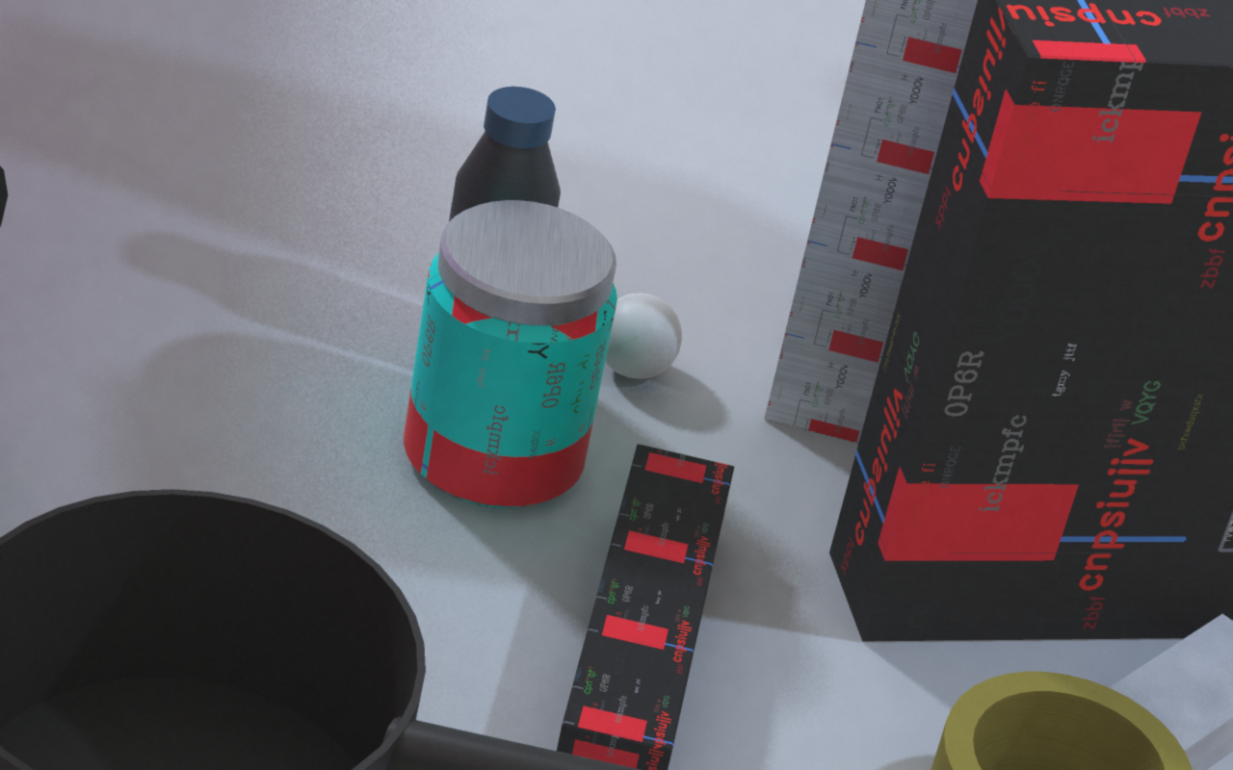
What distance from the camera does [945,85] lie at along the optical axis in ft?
4.016

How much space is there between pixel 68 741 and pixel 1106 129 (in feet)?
1.491

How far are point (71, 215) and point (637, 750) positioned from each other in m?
0.446

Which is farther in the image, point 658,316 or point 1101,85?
point 658,316

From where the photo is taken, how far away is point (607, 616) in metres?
1.156

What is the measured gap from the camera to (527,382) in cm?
121.1

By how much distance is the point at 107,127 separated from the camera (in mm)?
1449

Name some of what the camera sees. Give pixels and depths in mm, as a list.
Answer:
- jar [511, 353]: 1202 mm
- ball [643, 336]: 1324 mm

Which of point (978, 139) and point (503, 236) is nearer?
point (978, 139)

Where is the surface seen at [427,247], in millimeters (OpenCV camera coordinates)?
(-92, -67, 1409)

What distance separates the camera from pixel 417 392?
49.06 inches

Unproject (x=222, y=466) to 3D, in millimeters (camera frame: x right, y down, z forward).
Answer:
(-170, 35, 1251)

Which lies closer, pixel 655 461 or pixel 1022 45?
pixel 1022 45

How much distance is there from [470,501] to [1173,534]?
300mm

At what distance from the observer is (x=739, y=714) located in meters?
1.178

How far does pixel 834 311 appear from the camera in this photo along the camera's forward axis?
1.299 m

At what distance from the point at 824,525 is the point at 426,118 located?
1.155 ft

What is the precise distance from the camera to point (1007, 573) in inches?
47.91
